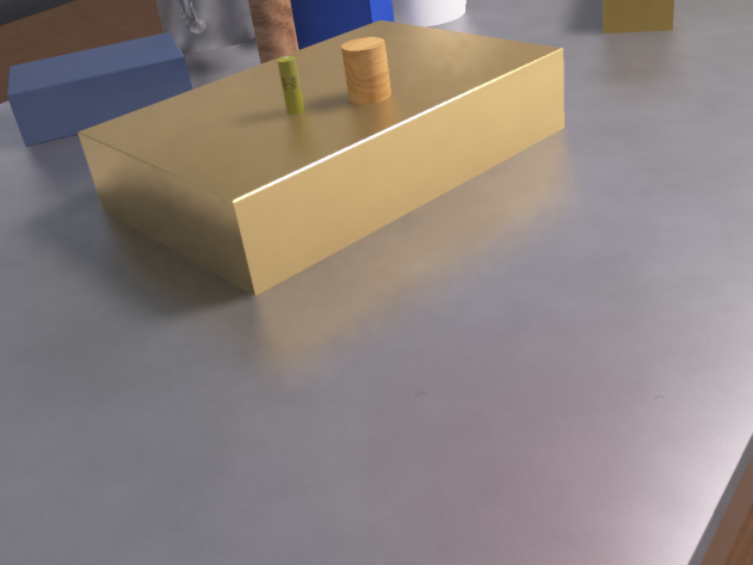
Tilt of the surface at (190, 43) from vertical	0°
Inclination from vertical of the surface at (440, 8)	7°
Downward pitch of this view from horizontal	31°
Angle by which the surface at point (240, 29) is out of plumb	0°
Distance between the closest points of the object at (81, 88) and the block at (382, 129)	9 cm
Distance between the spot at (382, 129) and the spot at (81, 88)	25 cm
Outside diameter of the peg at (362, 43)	2 cm
